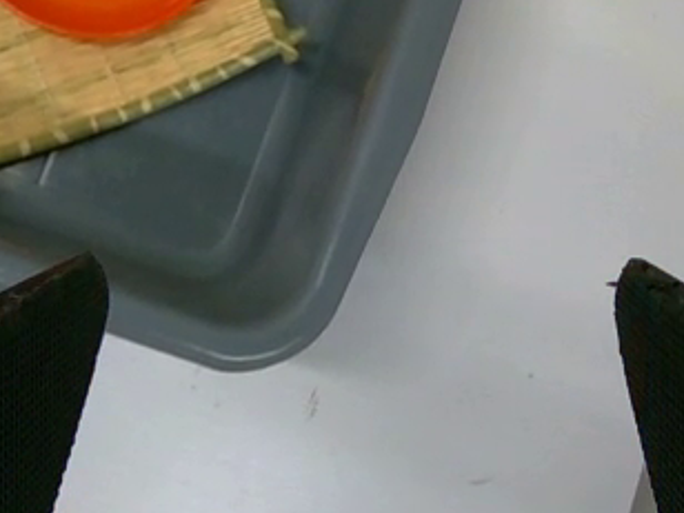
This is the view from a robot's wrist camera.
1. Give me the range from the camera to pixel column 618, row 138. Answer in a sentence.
Pixel column 618, row 138 has a depth from the camera of 0.589 m.
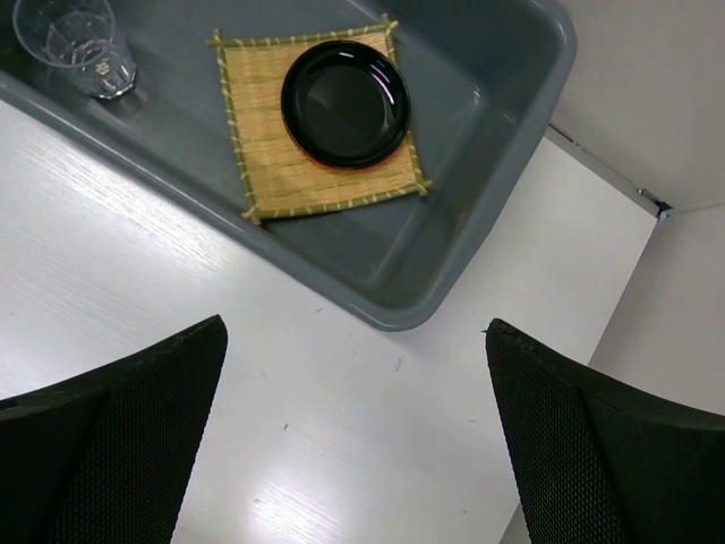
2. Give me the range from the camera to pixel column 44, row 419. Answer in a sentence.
Pixel column 44, row 419 has a depth from the camera of 0.069 m.
